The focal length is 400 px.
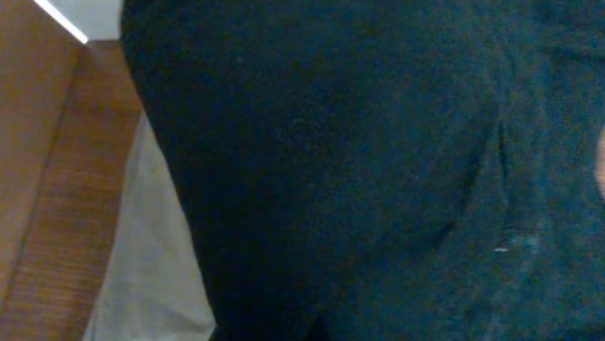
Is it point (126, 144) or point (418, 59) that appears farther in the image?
point (126, 144)

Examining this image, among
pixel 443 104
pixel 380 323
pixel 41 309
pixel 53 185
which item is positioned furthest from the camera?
pixel 53 185

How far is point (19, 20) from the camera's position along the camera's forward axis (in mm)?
313

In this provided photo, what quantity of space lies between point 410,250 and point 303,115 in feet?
0.340

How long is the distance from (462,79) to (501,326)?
0.152m

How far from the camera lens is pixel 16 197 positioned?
310mm

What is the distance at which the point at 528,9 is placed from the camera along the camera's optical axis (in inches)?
11.29

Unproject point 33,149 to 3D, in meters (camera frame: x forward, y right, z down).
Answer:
(0.326, -0.231, -0.018)

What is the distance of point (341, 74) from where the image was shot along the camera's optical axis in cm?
25.7

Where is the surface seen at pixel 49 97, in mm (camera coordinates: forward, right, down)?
(343, -229, -66)

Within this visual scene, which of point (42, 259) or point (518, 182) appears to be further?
point (42, 259)

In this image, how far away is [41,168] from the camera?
33.2 centimetres

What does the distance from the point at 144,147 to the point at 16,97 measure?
12.0 centimetres

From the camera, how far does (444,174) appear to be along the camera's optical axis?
0.256 metres

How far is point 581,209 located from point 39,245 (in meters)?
0.393

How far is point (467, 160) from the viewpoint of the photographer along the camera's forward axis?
0.259 meters

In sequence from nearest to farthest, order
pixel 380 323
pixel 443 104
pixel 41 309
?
pixel 380 323, pixel 443 104, pixel 41 309

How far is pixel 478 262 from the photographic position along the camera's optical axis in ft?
0.827

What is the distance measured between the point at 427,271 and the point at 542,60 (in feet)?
0.556

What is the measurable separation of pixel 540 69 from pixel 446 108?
8.2 centimetres

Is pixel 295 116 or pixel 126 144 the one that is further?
pixel 126 144

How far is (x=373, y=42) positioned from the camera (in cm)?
26.3

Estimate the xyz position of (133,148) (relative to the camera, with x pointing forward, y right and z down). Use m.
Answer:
(0.313, -0.137, -0.018)
